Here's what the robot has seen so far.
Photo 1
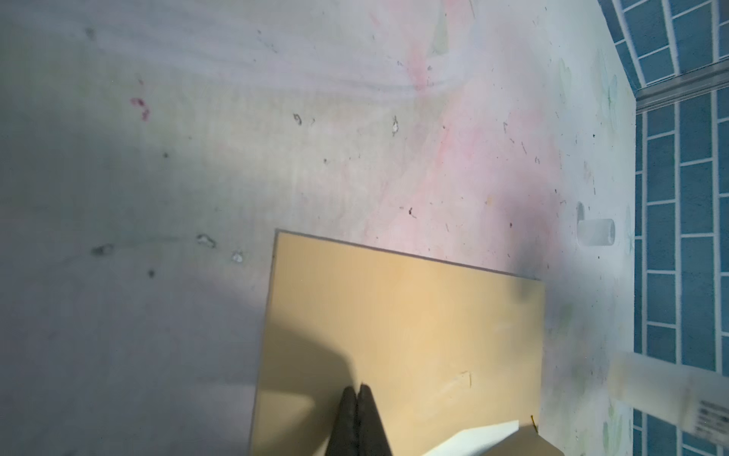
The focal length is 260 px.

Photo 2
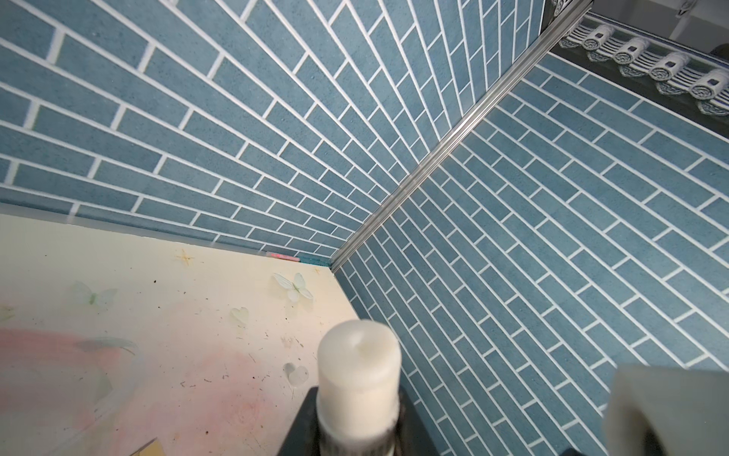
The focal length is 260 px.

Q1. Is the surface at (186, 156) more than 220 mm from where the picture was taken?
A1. Yes.

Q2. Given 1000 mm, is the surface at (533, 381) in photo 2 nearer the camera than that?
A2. Yes.

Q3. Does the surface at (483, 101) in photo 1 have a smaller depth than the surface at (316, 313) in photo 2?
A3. Yes.

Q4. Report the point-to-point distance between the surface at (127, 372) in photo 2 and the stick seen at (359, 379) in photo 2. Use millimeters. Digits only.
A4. 364

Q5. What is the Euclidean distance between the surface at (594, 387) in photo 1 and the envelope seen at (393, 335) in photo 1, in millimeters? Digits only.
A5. 348

